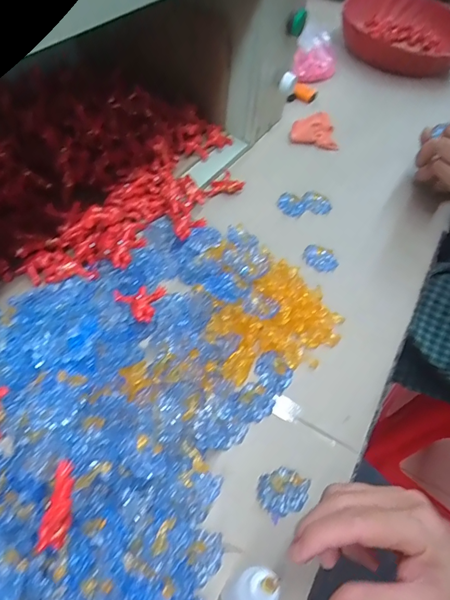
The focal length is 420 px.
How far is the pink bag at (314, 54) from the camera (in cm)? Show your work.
Edge pixels: (318, 33), (318, 82)
Physical size ≈ 8.4 cm
Size in the image = 82 - 33 = 49 px
Depth = focal length · physical size / size in the image = 420 · 8.4 / 49 = 72.0 cm
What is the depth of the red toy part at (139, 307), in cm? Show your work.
Edge pixels: (113, 294), (165, 294)
Physical size ≈ 4.9 cm
Size in the image = 165 - 113 = 52 px
Depth = focal length · physical size / size in the image = 420 · 4.9 / 52 = 39.6 cm
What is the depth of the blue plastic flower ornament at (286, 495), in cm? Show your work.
Edge pixels: (260, 506), (310, 479)
Physical size ≈ 4.2 cm
Size in the image = √((310 - 260)² + (506 - 479)²) = 57 px
Depth = focal length · physical size / size in the image = 420 · 4.2 / 57 = 30.9 cm
